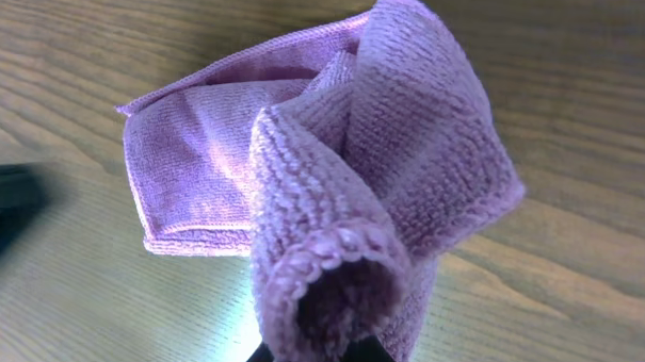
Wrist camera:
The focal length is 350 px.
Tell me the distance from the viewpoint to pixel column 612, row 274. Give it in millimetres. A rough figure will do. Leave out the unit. 157
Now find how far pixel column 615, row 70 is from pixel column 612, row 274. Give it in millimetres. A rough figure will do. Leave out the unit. 89
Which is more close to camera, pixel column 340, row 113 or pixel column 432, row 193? pixel column 432, row 193
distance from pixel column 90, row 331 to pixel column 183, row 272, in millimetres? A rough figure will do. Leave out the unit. 108
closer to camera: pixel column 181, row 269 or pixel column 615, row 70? pixel column 615, row 70
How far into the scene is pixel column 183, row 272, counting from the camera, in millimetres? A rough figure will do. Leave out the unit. 227
